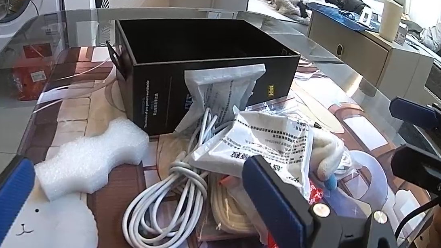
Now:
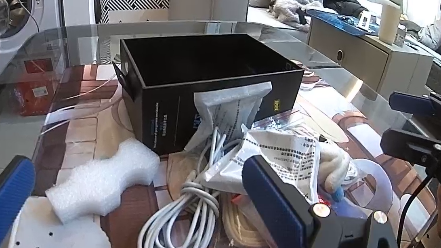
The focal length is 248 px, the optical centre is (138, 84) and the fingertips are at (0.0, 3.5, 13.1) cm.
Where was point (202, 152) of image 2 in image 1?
[194, 133]
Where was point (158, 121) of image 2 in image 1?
[149, 100]
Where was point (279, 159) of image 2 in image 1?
[270, 141]
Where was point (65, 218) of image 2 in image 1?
[51, 195]
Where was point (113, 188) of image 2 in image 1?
[101, 164]
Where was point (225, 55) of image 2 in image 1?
[221, 38]
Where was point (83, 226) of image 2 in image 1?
[69, 204]
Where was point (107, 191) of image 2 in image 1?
[94, 168]
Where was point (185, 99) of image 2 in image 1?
[176, 79]
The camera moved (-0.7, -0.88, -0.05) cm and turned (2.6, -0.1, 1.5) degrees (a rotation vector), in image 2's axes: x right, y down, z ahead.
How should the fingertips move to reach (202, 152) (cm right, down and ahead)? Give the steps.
Match in image 1: (194, 133)
Lens distortion: small
Corrected for the turn = (194, 133) rotated by (-2.6, 0.1, -1.5) degrees = (196, 143)
Shift in y = 143 - 152 = -9 px, too small to triangulate
Estimated depth ~ 20.8 cm
Right of the camera ~ 5.7 cm
Down from the camera ~ 5.9 cm
Offset = (right, down, depth) - fingertips = (5.7, 5.9, 20.8) - (0.0, 3.5, 13.1) = (5.7, 2.4, 7.7) cm
Between the fingers? no
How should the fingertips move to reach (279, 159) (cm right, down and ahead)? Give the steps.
Match in image 1: (270, 141)
Lens distortion: too large to triangulate
Estimated depth ~ 14.5 cm
Right of the camera ~ 9.7 cm
Down from the camera ~ 5.1 cm
Offset = (right, down, depth) - fingertips = (9.7, 5.1, 14.5) - (0.0, 3.5, 13.1) = (9.7, 1.6, 1.4) cm
Between the fingers? no
